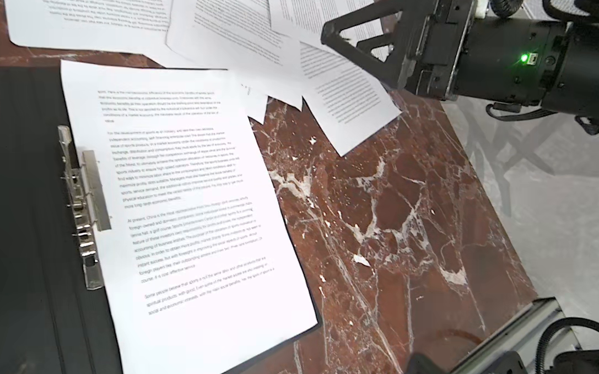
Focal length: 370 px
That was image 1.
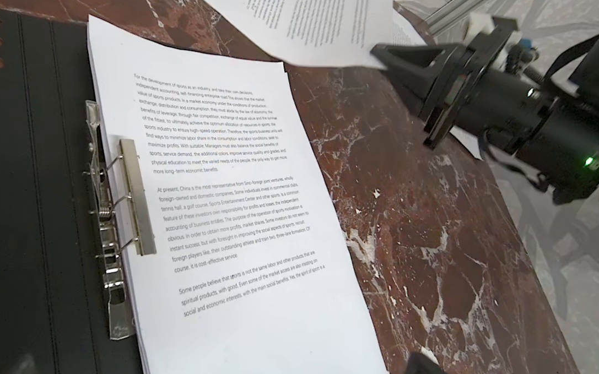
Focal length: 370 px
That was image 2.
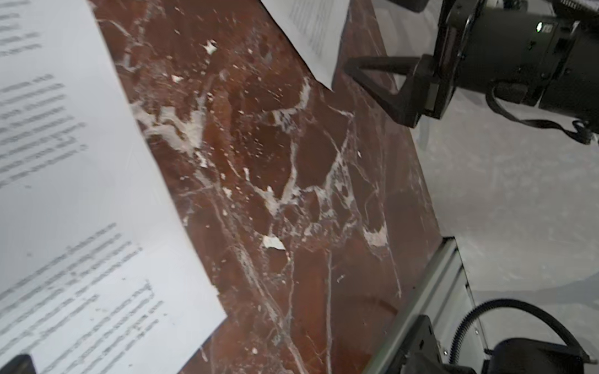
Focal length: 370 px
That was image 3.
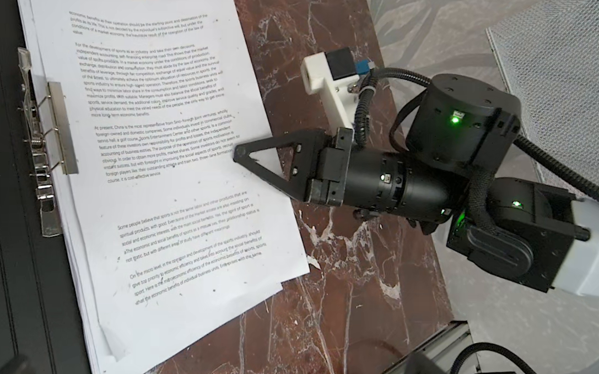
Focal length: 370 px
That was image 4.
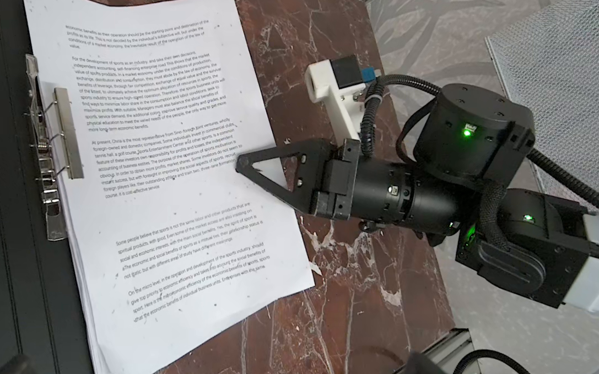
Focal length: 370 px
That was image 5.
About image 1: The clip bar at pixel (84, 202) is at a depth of 29cm.
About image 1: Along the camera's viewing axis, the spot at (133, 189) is 33cm out.
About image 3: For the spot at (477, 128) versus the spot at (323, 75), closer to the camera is the spot at (323, 75).
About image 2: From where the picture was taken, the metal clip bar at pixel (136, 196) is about 20cm away.
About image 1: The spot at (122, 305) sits 29cm from the camera.
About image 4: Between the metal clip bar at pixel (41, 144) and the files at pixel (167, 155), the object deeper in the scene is the files.
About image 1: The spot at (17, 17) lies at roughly 31cm from the camera.
